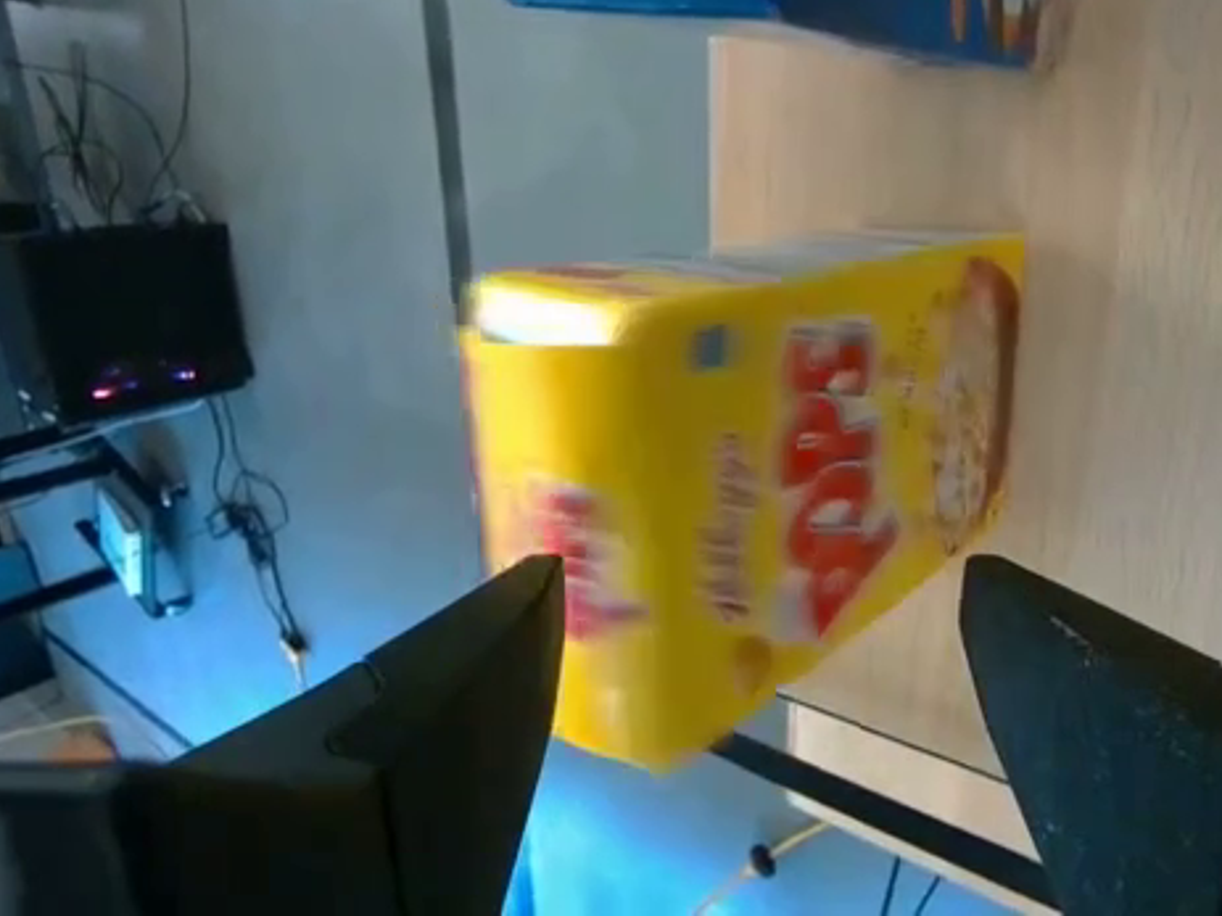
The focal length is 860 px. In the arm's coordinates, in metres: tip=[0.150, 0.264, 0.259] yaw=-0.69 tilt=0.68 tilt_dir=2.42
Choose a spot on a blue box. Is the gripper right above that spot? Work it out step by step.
Blue box: at (911, 9)
Where the gripper would land: (1063, 400)
Offset right in the image: about -0.006 m
Offset up in the image: about 0.073 m
Image right, in the arm's axes = (cos(yaw), sin(yaw)) = (cos(-0.69), sin(-0.69)) = (0.771, -0.637)
Image up, in the arm's axes = (-sin(yaw), cos(yaw)) = (0.637, 0.771)
Move = offset right * image right + offset up * image up = -0.006 * (0.771, -0.637) + 0.073 * (0.637, 0.771) = (0.042, 0.060) m
New position = tip + move = (0.150, 0.264) + (0.042, 0.060) = (0.192, 0.324) m
Length of the move = sqrt(0.042^2 + 0.060^2) = 0.073 m
Lined up (within 0.02 m)? 0.073 >= 0.02, so no
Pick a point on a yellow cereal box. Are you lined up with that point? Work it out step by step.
Yellow cereal box: at (740, 402)
Where the gripper would land: (1063, 400)
Offset right in the image: about -0.017 m
Offset up in the image: about 0.019 m
Image right, in the arm's axes = (cos(yaw), sin(yaw)) = (cos(-0.69), sin(-0.69)) = (0.771, -0.637)
Image up, in the arm's axes = (-sin(yaw), cos(yaw)) = (0.637, 0.771)
Move = offset right * image right + offset up * image up = -0.017 * (0.771, -0.637) + 0.019 * (0.637, 0.771) = (-0.001, 0.025) m
New position = tip + move = (0.150, 0.264) + (-0.001, 0.025) = (0.149, 0.289) m
Length of the move = sqrt((-0.001)^2 + 0.025^2) = 0.025 m
Lined up (within 0.02 m)? 0.025 >= 0.02, so no
